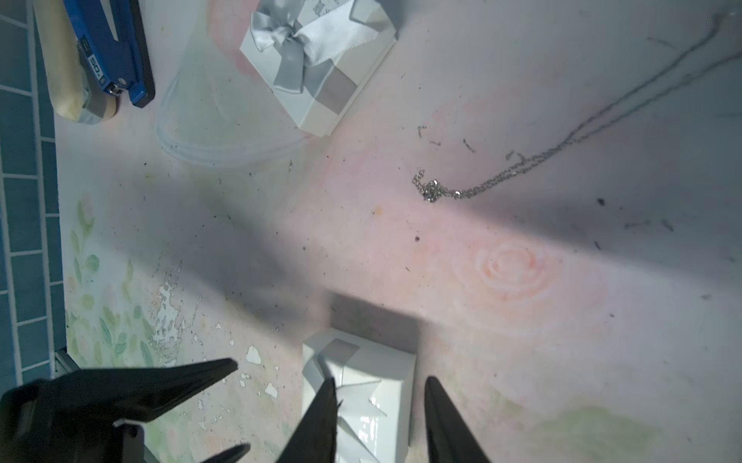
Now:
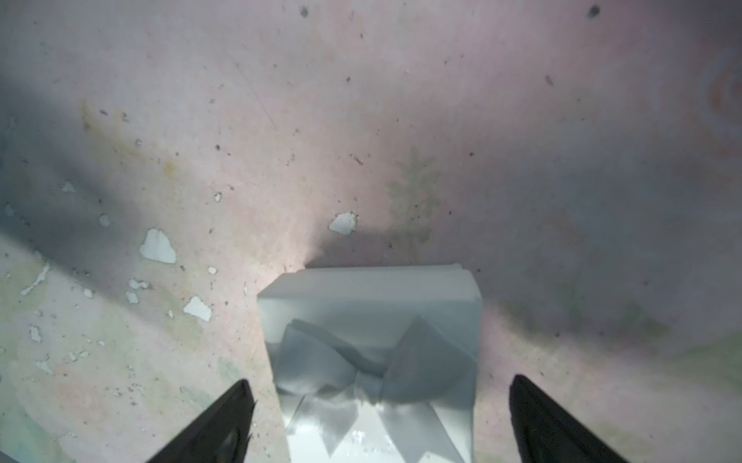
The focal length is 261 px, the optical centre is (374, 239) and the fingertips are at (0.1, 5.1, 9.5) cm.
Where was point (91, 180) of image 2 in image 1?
[227, 322]
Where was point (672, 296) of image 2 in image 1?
[514, 383]
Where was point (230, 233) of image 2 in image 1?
[283, 347]
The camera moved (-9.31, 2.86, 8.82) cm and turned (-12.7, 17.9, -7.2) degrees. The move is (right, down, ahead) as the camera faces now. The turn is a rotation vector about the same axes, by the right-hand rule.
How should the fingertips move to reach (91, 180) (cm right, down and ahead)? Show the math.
Same point in image 1: (227, 322)
Lens distortion: small, but non-square pixels can throw off triangulation
Estimated depth ≈ 13.1 cm
Right of the camera ≈ -14.2 cm
Down from the camera ≈ -2.8 cm
From the fingertips = (right, down, depth) - fingertips = (-14.2, -2.8, 13.1) - (0.1, 5.1, 9.5) = (-14.3, -7.9, 3.6) cm
Would the fingertips close on that exact spot? no
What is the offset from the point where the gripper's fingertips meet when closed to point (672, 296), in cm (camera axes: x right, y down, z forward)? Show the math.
Same point in image 1: (514, 383)
Lens distortion: small
Corrected for the turn = (514, 383) rotated by (12.7, -17.9, 7.2) degrees = (402, 314)
Shift in x = 402 - 672 = -270 px
Pixels from centre = 402 - 374 = 28 px
Depth = (focal length · move right - pixels from centre · move ahead) / shift = (261 · (-9.31) - 28 · 8.82) / (-270) = (-2429.91 - 246.96) / (-270) = -2676.87 / (-270) = 9.9 cm
Right of the camera ≈ 11.4 cm
Down from the camera ≈ 2.0 cm
From the fingertips = (right, down, depth) - fingertips = (11.4, 2.0, 9.9) - (0.1, 5.1, 9.5) = (11.3, -3.1, 0.4) cm
Would the fingertips close on that exact spot? no
